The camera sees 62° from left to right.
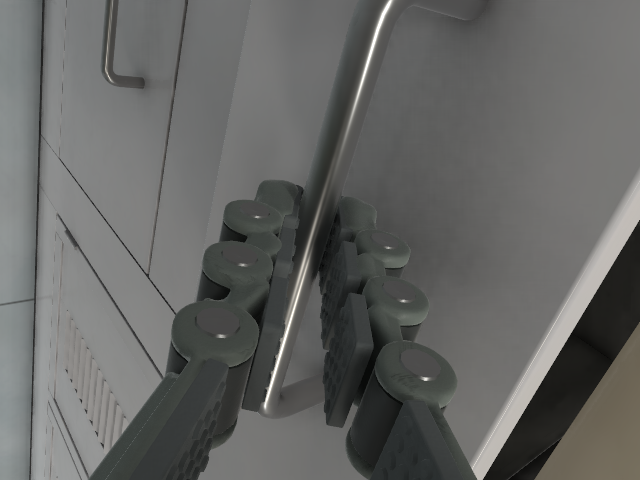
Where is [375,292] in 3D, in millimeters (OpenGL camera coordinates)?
(12, -11, -114)

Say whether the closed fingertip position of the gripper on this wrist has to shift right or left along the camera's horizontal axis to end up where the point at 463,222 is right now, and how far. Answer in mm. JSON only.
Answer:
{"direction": "right", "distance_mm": 44}

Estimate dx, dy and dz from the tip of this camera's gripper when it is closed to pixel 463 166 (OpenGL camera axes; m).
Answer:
(0.043, 0.023, 0.000)

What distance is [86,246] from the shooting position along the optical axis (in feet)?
2.207

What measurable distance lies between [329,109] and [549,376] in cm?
49.3

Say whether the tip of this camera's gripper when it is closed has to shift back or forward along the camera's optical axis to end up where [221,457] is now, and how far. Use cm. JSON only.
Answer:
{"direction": "forward", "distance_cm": 12.9}

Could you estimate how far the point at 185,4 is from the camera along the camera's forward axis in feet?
1.387

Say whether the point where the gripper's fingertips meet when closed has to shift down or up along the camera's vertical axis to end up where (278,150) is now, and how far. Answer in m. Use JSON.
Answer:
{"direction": "up", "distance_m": 0.039}

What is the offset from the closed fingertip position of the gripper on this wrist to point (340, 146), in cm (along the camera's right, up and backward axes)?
(0.8, 2.6, 1.6)

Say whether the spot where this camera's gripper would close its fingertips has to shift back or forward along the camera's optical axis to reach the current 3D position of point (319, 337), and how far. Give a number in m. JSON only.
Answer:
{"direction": "forward", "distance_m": 0.057}

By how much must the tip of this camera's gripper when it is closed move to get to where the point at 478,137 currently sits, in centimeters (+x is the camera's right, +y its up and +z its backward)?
(4.6, 3.1, 0.4)

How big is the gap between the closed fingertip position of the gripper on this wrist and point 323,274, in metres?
0.009

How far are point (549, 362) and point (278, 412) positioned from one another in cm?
8.8

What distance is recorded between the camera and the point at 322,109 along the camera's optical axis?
191 mm

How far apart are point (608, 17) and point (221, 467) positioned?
26.2 centimetres

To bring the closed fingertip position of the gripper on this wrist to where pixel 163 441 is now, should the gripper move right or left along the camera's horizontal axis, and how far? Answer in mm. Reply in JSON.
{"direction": "left", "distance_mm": 17}

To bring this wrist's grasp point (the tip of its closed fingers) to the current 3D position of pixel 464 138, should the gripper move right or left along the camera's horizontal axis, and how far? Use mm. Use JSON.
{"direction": "right", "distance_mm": 43}

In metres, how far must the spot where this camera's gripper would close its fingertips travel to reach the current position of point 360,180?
0.042

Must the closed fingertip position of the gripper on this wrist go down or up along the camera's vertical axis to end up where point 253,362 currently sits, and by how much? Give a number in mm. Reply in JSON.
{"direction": "down", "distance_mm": 21}

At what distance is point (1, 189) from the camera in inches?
30.80
